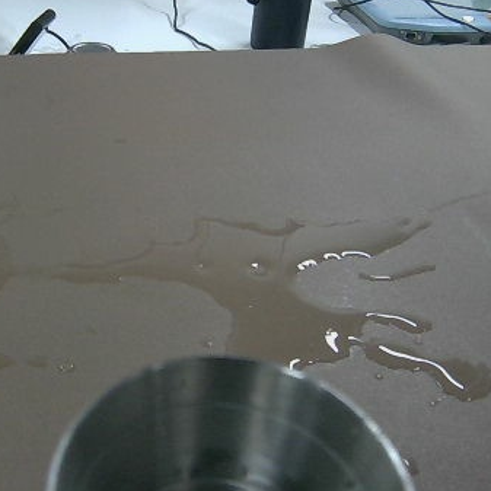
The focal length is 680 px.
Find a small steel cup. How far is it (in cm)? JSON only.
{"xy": [232, 472], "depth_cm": 11.3}
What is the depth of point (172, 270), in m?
0.314
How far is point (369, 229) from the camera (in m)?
0.352
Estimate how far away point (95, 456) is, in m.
0.101
